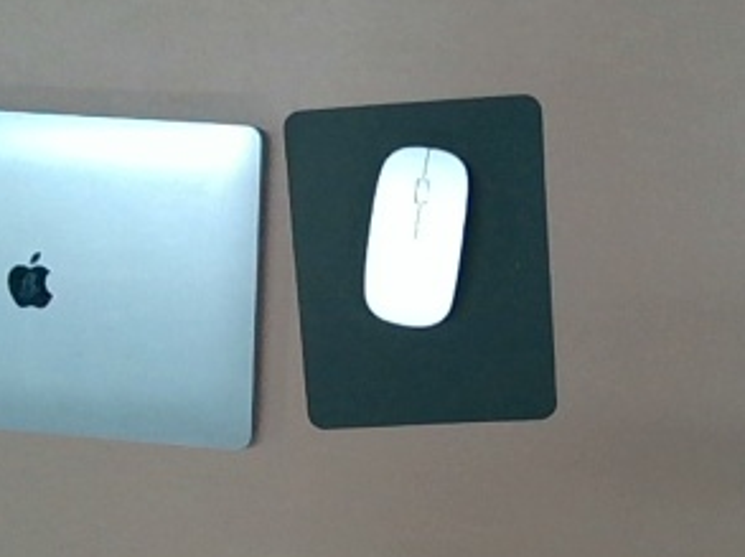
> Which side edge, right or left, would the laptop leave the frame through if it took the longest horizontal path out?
Right.
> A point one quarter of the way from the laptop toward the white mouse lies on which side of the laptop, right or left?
Right.
